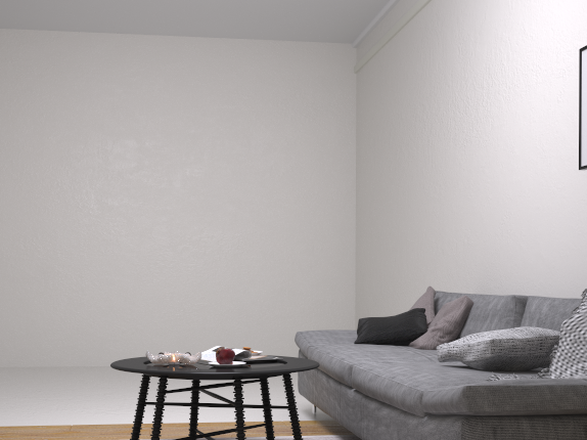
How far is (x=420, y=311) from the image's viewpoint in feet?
17.4

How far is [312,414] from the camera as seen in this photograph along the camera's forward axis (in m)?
5.52

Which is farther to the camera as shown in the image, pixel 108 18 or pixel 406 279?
pixel 108 18

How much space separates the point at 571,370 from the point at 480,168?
275 centimetres

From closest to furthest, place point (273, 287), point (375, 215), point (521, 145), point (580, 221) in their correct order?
point (580, 221) → point (521, 145) → point (375, 215) → point (273, 287)

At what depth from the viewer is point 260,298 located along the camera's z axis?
8.92 metres

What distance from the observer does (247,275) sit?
8.92m

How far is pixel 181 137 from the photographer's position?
29.2ft

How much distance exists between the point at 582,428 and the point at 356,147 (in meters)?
6.51

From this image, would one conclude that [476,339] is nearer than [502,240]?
Yes

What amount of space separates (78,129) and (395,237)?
3.27 metres

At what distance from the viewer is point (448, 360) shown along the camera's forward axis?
3.82m

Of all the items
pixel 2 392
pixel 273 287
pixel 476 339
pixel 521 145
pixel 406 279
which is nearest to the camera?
pixel 476 339

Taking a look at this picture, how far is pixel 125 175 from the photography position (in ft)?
28.8

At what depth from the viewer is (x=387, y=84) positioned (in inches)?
318

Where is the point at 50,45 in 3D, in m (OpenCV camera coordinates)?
(-2.33, -1.66, 8.76)

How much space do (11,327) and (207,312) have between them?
1861 millimetres

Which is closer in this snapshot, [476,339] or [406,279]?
[476,339]

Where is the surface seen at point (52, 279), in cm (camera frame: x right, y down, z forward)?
(-231, 57, 861)

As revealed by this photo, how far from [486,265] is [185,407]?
2120mm

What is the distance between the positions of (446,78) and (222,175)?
10.1 feet

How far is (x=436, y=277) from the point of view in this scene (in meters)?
6.61

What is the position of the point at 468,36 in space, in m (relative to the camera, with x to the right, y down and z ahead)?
(1.15, -1.20, 6.08)
